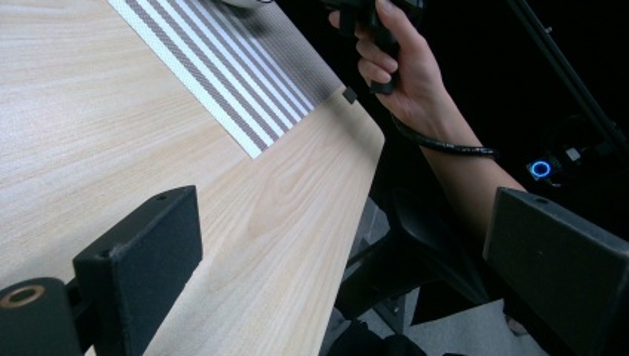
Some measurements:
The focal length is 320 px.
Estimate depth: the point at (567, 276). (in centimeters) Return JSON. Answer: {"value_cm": 7.1}
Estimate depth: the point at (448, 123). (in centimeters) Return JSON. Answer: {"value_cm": 35.0}
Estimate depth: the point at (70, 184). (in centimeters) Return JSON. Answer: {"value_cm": 12.7}
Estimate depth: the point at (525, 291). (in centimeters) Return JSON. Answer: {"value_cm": 8.3}
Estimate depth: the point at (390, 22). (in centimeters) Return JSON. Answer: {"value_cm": 30.4}
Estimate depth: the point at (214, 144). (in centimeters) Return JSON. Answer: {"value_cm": 20.2}
